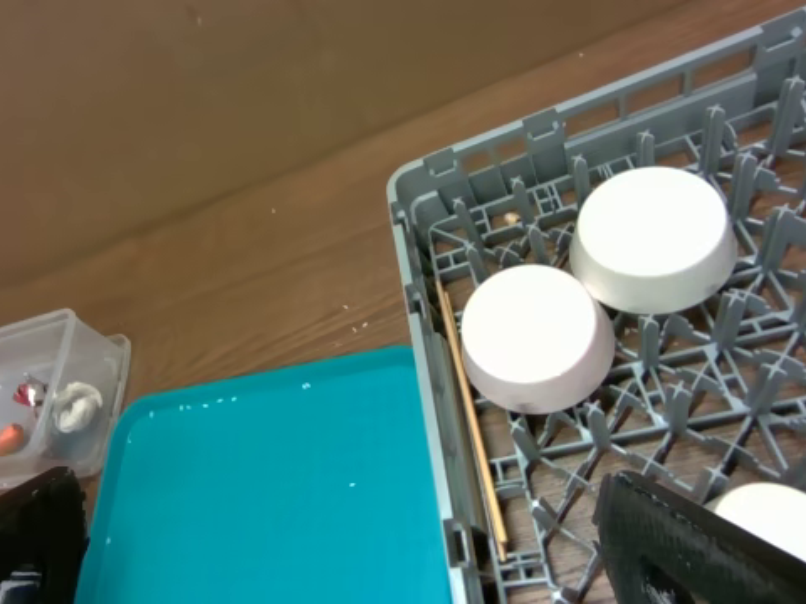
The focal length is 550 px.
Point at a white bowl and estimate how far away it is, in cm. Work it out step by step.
Location: (654, 249)
Edge pixels: (653, 168), (653, 312)
Apparent size = 312 - 168 = 144 px
Physical size ≈ 11.0 cm
Distance from the camera = focal length × physical size / apparent size = 550 × 11.0 / 144 = 42.0 cm
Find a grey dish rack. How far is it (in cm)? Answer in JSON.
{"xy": [736, 401], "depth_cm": 38.7}
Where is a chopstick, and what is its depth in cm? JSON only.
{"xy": [440, 292], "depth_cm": 53.4}
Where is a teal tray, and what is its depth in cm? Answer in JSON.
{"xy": [266, 505], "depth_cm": 53.2}
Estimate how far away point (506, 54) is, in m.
0.637
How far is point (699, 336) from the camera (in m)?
0.415
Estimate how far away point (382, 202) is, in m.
0.661
